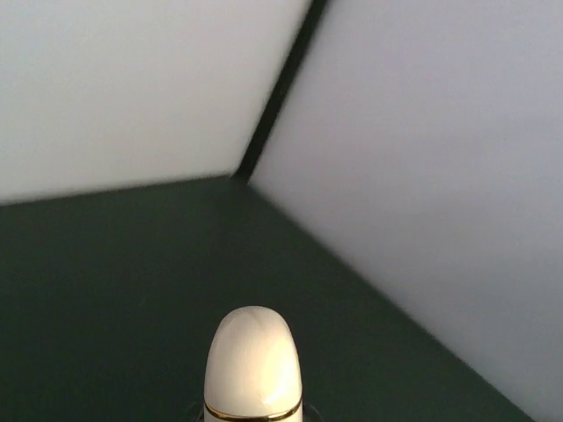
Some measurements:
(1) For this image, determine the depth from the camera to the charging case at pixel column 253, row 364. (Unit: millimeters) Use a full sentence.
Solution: The charging case at pixel column 253, row 364 is at a depth of 81mm.
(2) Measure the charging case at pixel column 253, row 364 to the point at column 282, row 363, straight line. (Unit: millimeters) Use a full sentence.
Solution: The distance separating the charging case at pixel column 253, row 364 and the point at column 282, row 363 is roughly 7mm.
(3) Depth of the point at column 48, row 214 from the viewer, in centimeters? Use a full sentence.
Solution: From where the picture was taken, the point at column 48, row 214 is about 50.0cm away.
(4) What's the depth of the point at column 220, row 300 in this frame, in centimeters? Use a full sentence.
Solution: Measured from the camera, the point at column 220, row 300 is 51.0cm away.
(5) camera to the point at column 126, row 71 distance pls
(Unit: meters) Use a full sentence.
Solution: The camera sees the point at column 126, row 71 at a depth of 0.513m.
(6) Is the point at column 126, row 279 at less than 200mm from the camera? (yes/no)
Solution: No
